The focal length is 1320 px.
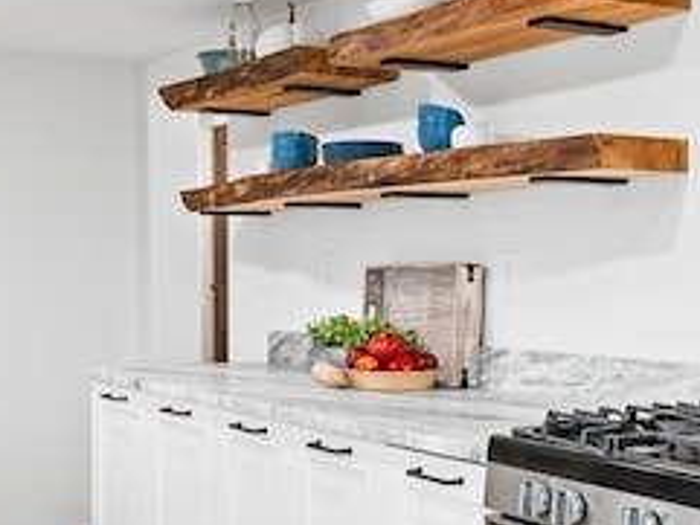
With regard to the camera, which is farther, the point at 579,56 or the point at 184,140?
the point at 184,140

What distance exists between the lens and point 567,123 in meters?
3.25

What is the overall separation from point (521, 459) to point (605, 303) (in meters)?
0.95

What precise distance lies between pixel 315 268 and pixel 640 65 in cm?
163

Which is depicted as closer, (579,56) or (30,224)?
(579,56)

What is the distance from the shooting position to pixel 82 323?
569 cm

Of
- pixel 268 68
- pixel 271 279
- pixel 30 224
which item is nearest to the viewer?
pixel 268 68

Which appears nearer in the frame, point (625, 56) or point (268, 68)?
point (625, 56)

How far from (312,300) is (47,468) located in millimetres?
1802

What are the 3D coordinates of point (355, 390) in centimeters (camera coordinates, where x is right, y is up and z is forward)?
(2, -34, 350)

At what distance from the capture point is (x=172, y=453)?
3.69 metres

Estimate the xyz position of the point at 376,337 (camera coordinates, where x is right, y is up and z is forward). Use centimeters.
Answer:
(7, -20, 357)

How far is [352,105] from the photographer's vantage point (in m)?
4.19

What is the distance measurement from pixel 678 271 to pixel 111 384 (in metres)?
1.92

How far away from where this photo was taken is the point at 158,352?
18.0 feet

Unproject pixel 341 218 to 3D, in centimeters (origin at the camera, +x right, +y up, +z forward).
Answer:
(-3, 14, 423)

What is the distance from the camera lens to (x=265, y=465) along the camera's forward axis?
3178mm

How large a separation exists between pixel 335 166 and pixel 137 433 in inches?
39.1

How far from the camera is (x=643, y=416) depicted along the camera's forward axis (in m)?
2.44

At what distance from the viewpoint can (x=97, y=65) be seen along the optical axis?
18.7 feet

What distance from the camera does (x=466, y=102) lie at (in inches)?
142

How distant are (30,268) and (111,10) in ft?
4.72

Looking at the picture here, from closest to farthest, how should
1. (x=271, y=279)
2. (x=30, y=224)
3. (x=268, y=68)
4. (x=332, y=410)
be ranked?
(x=332, y=410) < (x=268, y=68) < (x=271, y=279) < (x=30, y=224)
